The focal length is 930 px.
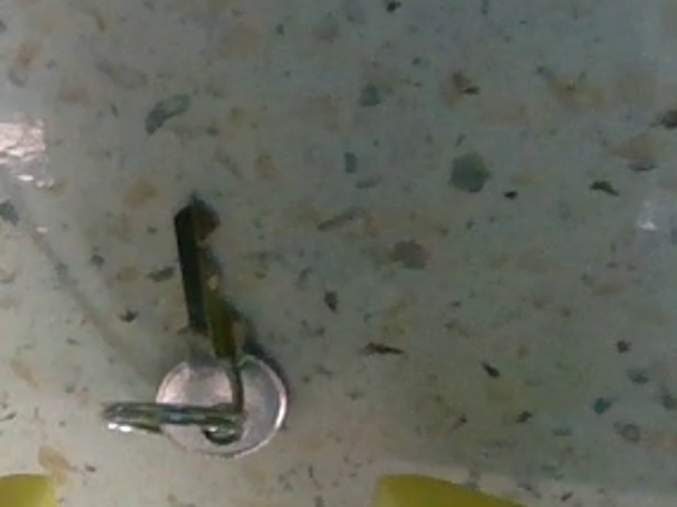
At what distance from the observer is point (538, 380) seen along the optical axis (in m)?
0.100

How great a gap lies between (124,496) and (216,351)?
1.08 inches

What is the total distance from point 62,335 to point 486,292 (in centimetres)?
4.6

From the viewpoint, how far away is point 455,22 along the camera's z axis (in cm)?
8.1

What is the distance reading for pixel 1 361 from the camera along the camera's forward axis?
10.4 cm

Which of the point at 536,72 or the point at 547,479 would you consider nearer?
the point at 536,72

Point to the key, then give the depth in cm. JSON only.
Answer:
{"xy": [202, 309], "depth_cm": 9.6}

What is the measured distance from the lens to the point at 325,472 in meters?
0.109

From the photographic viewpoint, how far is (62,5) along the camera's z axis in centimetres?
8.2

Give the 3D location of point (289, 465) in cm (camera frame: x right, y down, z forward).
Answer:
(-0.6, 2.4, 10.9)

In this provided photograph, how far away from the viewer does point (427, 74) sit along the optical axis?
0.084 m

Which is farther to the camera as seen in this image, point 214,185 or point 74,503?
point 74,503

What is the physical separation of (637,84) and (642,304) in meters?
0.023

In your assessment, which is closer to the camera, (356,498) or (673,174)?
(673,174)

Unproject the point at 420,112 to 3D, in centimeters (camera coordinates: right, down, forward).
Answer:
(0.7, -1.3, 8.6)

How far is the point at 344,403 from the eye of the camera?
10.3 centimetres

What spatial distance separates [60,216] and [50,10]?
0.87 inches

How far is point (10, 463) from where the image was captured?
11.2 cm
